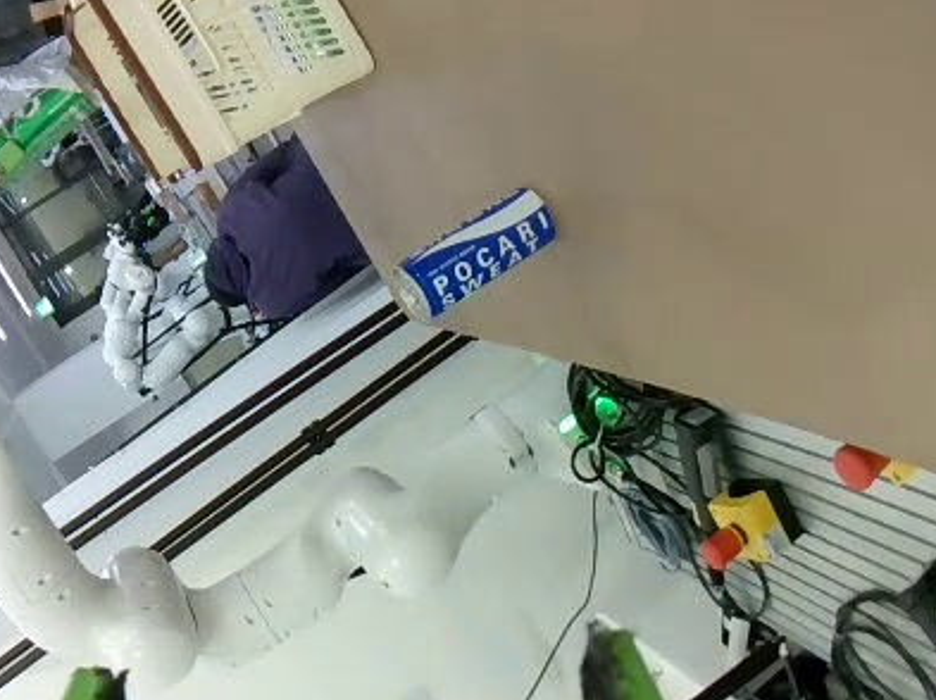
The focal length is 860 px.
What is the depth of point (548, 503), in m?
1.526
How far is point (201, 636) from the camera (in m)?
1.024
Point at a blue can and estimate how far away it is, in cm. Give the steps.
Location: (479, 255)
Endpoints: (457, 228), (491, 280)
Span in the image = √((491 − 457)² + (280 − 228)²) = 62 px
Real span ≈ 4.9 cm
Distance = focal length × real span ÷ span in the image = 860 × 4.9 ÷ 62 = 68.0 cm
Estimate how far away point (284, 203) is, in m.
2.222
